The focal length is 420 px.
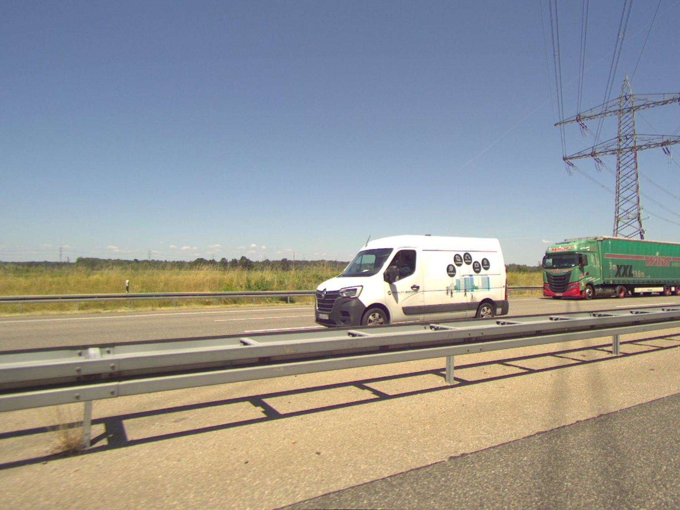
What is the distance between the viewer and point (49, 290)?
2077 cm

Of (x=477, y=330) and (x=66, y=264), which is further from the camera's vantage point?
(x=66, y=264)

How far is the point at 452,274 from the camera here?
34.1 ft

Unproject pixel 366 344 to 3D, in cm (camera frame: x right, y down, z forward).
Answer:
(28, 91, 437)

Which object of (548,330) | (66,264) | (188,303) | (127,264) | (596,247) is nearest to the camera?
(548,330)

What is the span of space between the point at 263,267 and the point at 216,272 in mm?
4701

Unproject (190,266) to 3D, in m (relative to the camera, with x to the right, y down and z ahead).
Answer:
(-9.35, 0.68, 26.47)

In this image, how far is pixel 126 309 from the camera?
1840 cm

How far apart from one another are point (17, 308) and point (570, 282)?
30854 mm

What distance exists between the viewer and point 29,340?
9.00 m

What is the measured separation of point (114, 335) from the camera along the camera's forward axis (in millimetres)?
9514

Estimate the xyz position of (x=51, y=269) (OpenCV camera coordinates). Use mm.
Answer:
(-15387, 747, 22704)

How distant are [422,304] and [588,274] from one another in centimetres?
2171

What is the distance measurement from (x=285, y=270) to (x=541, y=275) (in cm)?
1971

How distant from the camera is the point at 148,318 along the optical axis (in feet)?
45.5

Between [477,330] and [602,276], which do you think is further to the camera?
[602,276]

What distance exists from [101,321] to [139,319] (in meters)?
1.05

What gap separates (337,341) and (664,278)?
123 ft

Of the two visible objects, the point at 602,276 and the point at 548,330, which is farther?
the point at 602,276

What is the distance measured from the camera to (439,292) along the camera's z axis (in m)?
10.6

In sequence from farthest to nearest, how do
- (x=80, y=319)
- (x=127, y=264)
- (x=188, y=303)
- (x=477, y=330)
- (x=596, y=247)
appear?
(x=596, y=247), (x=127, y=264), (x=188, y=303), (x=80, y=319), (x=477, y=330)

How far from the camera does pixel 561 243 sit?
93.6 feet

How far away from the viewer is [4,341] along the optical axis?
8907 millimetres
